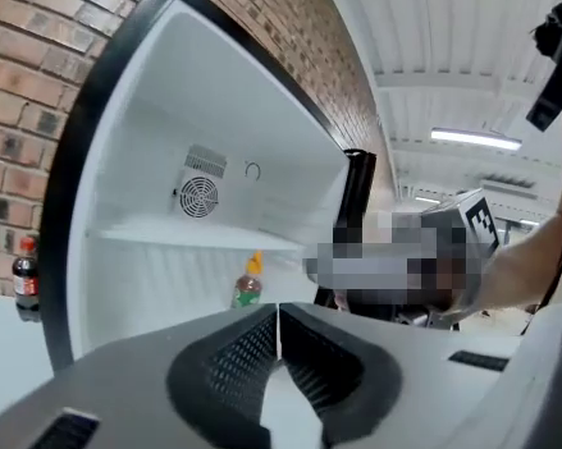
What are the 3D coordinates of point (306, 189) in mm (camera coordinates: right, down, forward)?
(57, -76, 421)

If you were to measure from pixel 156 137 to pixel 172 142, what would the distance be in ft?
0.10

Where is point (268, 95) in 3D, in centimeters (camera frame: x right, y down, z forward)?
(-1.4, -15.6, 20.3)

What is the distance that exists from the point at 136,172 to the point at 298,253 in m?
0.34

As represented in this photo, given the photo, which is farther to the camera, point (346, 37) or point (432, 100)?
point (432, 100)

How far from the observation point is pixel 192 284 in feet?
1.29

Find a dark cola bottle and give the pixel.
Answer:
[27,275]

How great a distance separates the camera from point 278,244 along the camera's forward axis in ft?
1.13

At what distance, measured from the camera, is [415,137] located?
2949mm

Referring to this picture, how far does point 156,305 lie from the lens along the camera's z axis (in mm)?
335

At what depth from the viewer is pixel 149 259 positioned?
1.028 ft

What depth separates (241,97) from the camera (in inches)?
8.45

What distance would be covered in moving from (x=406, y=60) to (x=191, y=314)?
9.177 feet

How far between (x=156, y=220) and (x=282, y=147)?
27.4cm

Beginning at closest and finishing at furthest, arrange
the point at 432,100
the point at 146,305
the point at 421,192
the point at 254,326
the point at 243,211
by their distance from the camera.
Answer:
1. the point at 254,326
2. the point at 146,305
3. the point at 243,211
4. the point at 432,100
5. the point at 421,192

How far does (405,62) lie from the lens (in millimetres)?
1524

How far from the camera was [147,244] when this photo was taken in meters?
0.31

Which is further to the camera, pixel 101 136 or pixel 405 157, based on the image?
pixel 405 157
